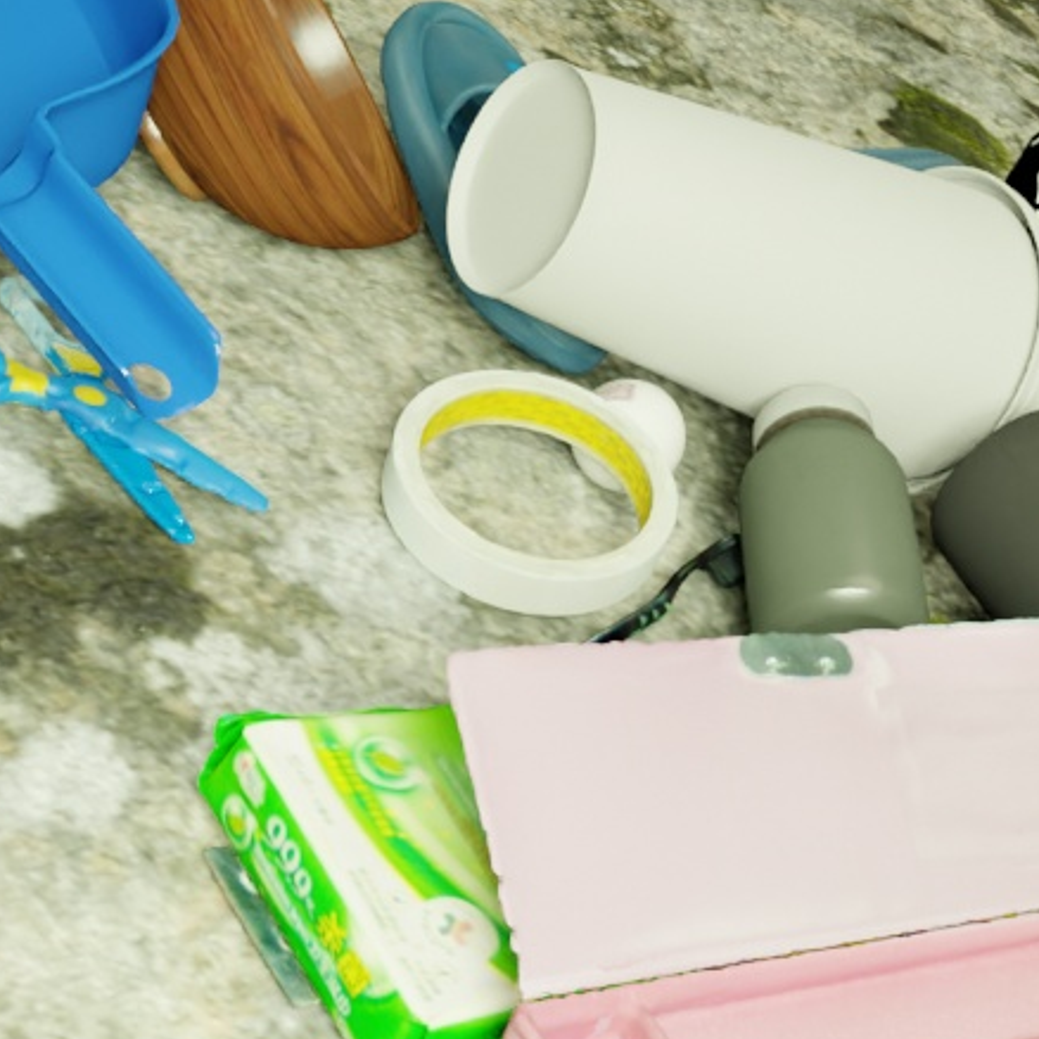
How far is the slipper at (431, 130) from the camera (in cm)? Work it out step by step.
Opposite edges: (449, 1), (555, 371)
True size parallel to the image plane ~ 15.0 cm
Apparent size = sqrt((555 - 449)**2 + (371 - 1)**2) = 385 px
Focal length ~ 2180 px
Depth = focal length * true size / apparent size = 2180 * 15.0 / 385 = 84.9 cm
